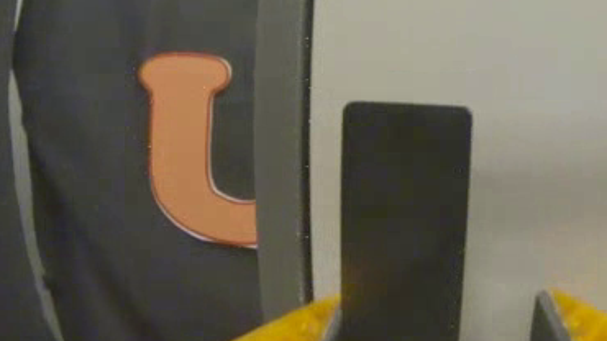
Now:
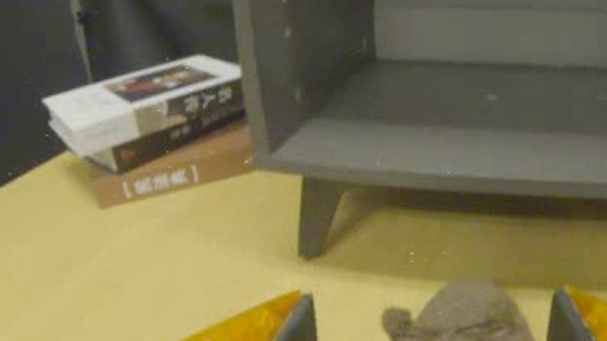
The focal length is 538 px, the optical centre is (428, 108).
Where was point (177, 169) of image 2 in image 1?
out of view
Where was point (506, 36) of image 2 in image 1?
out of view
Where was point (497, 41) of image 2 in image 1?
out of view
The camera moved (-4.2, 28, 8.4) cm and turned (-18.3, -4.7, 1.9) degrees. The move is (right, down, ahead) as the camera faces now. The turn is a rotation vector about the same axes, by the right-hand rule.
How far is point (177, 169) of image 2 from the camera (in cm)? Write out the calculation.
Same point in image 1: out of view, so can't triangulate
Depth ~ 60.5 cm
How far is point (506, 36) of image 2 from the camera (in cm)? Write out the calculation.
Same point in image 1: out of view, so can't triangulate
Depth ~ 65.4 cm
